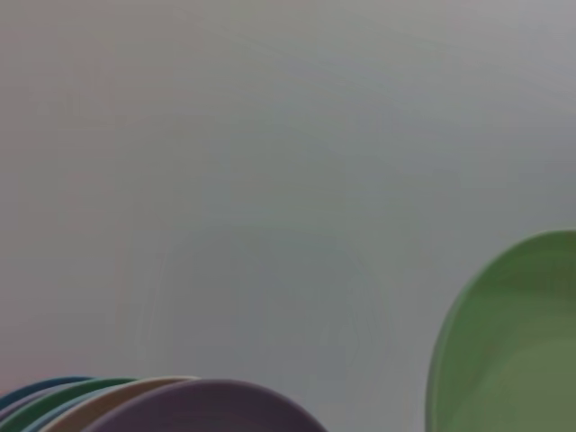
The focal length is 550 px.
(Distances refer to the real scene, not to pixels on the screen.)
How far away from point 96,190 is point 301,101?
20.9 centimetres

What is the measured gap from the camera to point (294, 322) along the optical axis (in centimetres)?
48.1

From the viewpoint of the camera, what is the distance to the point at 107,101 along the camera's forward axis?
468mm

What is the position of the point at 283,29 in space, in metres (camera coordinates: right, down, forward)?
(0.002, -0.182, 0.530)

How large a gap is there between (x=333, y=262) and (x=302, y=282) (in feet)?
0.118

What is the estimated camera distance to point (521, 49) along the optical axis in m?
0.617

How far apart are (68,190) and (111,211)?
0.119ft

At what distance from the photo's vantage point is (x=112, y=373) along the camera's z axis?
1.393ft

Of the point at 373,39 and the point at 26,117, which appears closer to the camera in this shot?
the point at 26,117

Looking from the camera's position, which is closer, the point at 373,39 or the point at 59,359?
the point at 59,359

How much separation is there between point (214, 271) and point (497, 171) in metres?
0.319

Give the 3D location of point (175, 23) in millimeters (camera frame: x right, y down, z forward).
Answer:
(-95, -174, 494)

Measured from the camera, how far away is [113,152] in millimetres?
465

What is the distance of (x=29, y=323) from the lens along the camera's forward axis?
0.418 metres

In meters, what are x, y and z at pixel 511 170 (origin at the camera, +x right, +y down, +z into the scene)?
(0.243, -0.051, 0.586)

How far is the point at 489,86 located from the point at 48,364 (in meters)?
0.508

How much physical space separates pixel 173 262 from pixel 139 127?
121 millimetres

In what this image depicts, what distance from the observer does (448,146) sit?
0.571 m

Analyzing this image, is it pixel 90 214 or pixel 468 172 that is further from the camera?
pixel 468 172

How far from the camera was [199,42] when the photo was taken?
500 millimetres

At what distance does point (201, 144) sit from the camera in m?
0.492
